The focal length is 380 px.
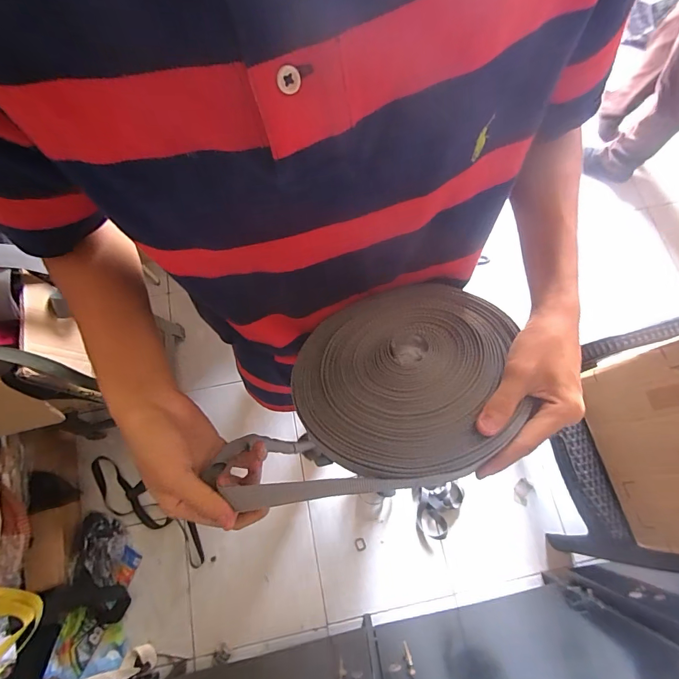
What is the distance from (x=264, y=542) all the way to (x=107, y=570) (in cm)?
44.2

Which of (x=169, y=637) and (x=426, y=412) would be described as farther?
(x=169, y=637)

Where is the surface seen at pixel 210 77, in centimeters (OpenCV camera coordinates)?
(-5.6, -11.4, 16.7)

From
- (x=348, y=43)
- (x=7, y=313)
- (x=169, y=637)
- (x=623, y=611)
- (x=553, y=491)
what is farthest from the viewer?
(x=553, y=491)

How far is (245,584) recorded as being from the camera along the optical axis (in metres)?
1.166

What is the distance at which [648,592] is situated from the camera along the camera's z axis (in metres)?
0.833

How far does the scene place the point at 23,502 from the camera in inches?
38.64

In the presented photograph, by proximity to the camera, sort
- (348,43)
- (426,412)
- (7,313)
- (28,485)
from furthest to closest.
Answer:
(28,485), (7,313), (426,412), (348,43)

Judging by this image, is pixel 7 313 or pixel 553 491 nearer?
pixel 7 313

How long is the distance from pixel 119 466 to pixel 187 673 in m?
0.640

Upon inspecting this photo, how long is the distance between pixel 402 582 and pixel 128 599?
826 millimetres

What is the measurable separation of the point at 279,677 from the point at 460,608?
23.24 inches

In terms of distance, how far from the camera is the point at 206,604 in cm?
115.8

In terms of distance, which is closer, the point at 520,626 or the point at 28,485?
the point at 28,485

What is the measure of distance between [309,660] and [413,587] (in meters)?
0.393

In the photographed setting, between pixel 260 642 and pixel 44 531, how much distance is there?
2.252ft

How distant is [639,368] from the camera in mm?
842

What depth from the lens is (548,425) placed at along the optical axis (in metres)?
0.283

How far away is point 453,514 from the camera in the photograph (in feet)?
3.972

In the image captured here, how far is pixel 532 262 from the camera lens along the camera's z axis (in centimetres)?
34.0

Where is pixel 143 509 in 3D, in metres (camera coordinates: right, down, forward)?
(-0.623, 0.542, 1.229)

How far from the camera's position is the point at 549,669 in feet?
3.461

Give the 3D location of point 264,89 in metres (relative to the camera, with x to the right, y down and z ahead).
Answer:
(-0.032, -0.109, 0.167)
